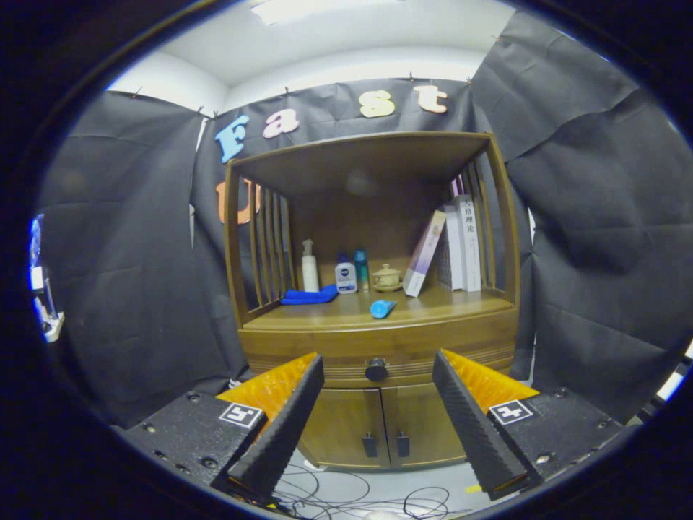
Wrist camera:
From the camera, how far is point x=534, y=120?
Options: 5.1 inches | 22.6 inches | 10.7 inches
22.6 inches
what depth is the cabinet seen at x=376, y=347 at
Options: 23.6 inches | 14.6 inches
14.6 inches
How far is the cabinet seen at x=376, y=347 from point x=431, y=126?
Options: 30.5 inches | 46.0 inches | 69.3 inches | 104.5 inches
46.0 inches
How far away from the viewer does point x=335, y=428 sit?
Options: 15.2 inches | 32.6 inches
15.2 inches
